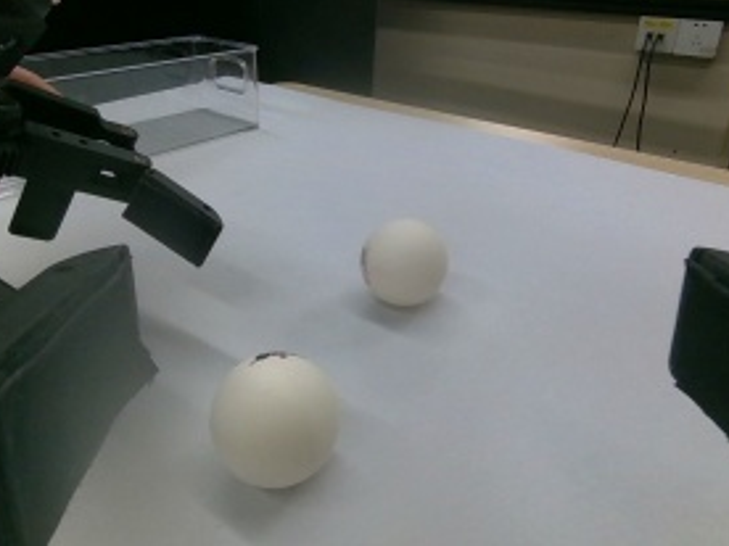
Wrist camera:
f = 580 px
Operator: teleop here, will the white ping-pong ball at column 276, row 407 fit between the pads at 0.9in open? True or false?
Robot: False
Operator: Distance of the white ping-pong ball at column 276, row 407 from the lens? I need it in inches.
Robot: 6.3in
